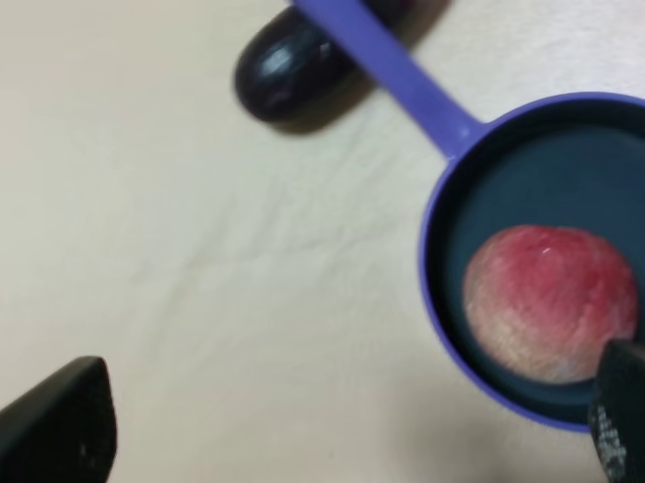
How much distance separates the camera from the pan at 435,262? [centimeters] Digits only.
29.2

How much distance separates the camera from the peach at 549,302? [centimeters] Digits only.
22.7

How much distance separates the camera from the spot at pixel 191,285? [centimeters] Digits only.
31.7

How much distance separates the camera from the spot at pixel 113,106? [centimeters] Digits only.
32.8

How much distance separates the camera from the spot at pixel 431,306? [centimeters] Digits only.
26.4

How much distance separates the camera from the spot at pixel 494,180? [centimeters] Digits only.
29.7

